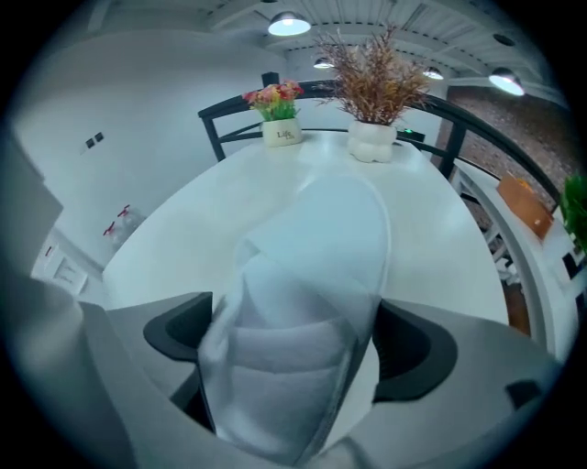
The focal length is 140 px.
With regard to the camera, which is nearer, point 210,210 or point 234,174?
point 210,210

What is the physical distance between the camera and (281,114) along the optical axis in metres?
0.334

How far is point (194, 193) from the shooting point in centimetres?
31.0

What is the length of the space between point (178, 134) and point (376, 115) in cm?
244.7

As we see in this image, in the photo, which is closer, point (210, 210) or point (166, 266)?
point (166, 266)

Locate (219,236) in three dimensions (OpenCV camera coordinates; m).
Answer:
(-0.091, 0.009, 0.164)

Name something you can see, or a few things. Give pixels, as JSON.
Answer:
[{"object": "slipper", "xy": [321, 257]}]

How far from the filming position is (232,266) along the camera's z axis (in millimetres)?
123

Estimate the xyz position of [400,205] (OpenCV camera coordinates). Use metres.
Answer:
(0.142, -0.031, 0.151)

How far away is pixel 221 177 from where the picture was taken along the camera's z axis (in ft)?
1.097

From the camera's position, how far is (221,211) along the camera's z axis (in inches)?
8.71

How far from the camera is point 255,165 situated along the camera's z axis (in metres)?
0.332

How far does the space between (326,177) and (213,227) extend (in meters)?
0.182

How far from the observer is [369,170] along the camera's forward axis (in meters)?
0.219

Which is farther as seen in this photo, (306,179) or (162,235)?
(162,235)

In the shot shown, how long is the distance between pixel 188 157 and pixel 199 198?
2.217 m

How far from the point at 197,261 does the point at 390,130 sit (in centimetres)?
40.7

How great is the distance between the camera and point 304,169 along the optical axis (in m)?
0.206
